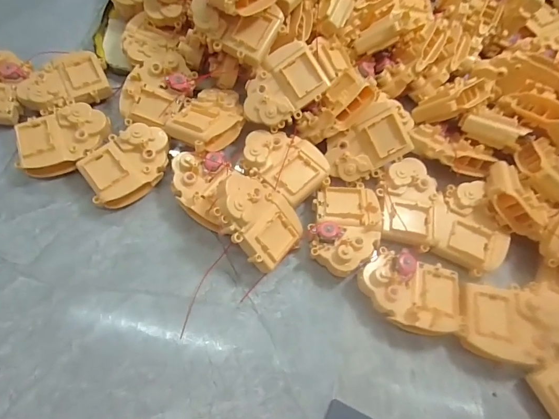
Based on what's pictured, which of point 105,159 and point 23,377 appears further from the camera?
point 105,159

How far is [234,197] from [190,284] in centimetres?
10.4

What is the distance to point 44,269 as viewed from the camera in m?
0.35

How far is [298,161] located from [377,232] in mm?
114

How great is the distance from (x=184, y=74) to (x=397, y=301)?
349 mm

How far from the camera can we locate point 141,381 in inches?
12.75

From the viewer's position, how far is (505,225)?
1.307 ft

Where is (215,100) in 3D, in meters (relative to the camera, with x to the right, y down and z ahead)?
(-0.077, -0.130, 0.425)

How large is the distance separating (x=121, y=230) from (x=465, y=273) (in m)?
0.38

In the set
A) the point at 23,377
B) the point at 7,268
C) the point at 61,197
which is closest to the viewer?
the point at 23,377

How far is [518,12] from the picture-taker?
48.6 cm

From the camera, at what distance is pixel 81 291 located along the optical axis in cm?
34.9

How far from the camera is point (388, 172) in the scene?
1.354ft

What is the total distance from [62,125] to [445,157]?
1.423 feet

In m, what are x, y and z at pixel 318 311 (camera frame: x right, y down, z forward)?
(0.040, 0.105, 0.375)

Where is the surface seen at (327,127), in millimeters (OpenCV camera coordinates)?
(53, -91, 405)

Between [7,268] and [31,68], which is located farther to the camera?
[31,68]

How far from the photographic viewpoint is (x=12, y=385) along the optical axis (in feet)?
1.02

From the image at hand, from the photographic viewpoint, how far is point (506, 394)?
1.190 feet

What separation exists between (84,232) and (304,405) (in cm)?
28.4

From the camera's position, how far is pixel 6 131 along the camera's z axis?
1.366ft

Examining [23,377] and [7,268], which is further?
[7,268]

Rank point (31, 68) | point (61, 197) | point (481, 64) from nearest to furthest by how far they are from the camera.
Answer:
point (61, 197), point (31, 68), point (481, 64)
